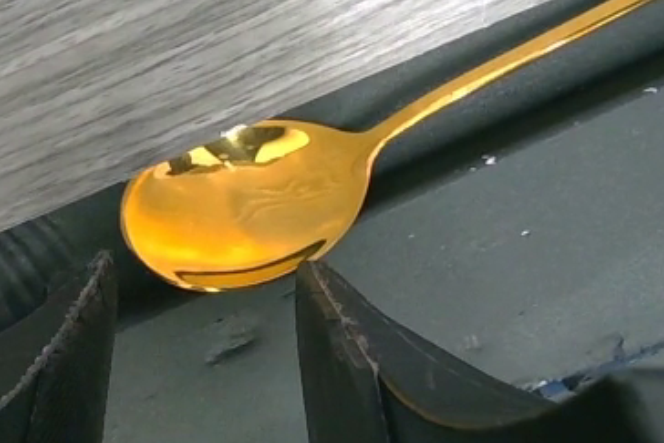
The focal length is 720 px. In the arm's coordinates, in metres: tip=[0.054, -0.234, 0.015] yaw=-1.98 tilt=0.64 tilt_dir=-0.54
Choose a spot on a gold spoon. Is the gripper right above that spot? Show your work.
Gold spoon: pixel (256, 203)
Where the gripper would land: (210, 271)
Offset right in the picture ≈ 0.009 m
Offset up in the picture ≈ 0.015 m
Picture right, in the arm's axes = (cos(yaw), sin(yaw)) = (cos(-1.98), sin(-1.98)) = (-0.398, -0.917)
Picture up, in the arm's axes = (-sin(yaw), cos(yaw)) = (0.917, -0.398)
Move = offset right × picture right + offset up × picture up = 0.009 × (-0.398, -0.917) + 0.015 × (0.917, -0.398) = (0.010, -0.014) m
Target = tip + move = (0.054, -0.234) + (0.010, -0.014) = (0.064, -0.248) m
Distance to move = √(0.010² + (-0.014)²) = 0.017 m
Lined up (within 0.02 m)? 0.017 < 0.02, so yes
